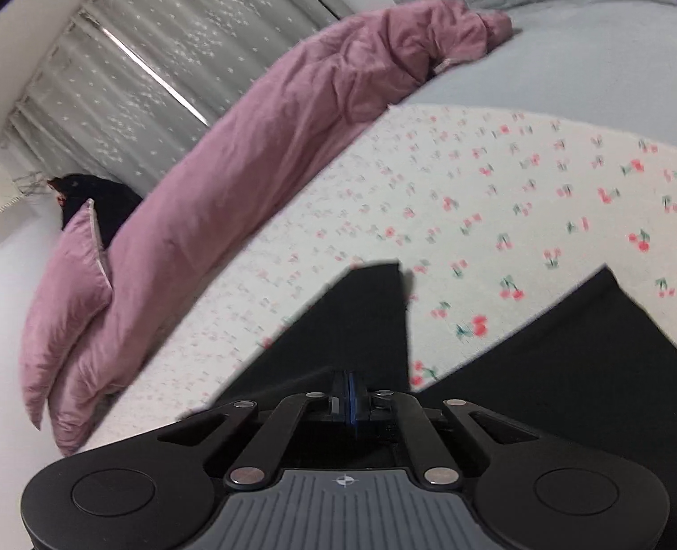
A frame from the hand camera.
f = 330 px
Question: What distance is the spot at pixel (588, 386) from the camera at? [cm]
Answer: Close to 8.6 cm.

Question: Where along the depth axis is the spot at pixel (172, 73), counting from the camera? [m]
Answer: About 1.755 m.

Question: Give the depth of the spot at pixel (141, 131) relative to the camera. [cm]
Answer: Maybe 189.6 cm.

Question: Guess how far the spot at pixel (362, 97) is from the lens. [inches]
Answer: About 21.6 in from the camera.

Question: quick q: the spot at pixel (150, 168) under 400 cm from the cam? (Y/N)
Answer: Y

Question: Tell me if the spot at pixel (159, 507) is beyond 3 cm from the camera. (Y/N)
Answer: Y

